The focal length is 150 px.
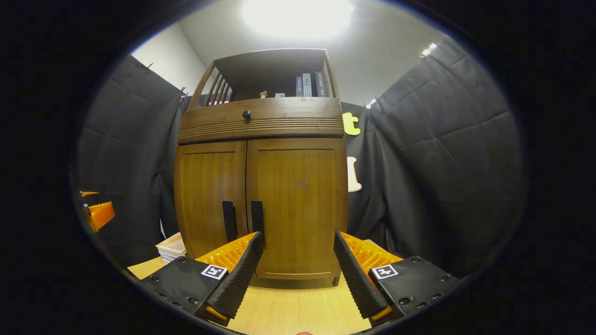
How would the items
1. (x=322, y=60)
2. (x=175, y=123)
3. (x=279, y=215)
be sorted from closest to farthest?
(x=279, y=215), (x=322, y=60), (x=175, y=123)

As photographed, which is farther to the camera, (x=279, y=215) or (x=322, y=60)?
(x=322, y=60)

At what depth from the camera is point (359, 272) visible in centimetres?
6.9

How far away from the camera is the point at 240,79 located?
0.633 m

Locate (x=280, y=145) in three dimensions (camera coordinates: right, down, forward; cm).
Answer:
(-4.8, -7.6, 38.1)

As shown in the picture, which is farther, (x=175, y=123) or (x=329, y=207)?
(x=175, y=123)

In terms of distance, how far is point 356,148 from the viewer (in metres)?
1.198

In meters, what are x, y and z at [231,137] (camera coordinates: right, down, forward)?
(-0.188, -0.107, 0.378)

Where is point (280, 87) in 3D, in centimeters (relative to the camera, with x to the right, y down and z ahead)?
(-10.6, -52.9, 71.0)

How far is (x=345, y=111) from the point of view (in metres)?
1.280

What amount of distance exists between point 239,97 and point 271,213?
74.9cm

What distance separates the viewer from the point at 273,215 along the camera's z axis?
1.198 feet

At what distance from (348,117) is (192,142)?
1286 mm

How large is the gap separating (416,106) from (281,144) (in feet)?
2.863

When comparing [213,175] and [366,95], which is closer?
[213,175]

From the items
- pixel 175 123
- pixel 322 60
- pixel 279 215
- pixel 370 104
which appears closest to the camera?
pixel 279 215

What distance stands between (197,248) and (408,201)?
3.731 feet

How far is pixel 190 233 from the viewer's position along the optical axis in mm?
350

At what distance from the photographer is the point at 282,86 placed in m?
0.706

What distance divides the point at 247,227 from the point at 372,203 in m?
1.065

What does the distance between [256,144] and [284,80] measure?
56.2 cm

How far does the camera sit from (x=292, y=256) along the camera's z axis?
0.361 metres

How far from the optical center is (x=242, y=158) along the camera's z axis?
0.377m
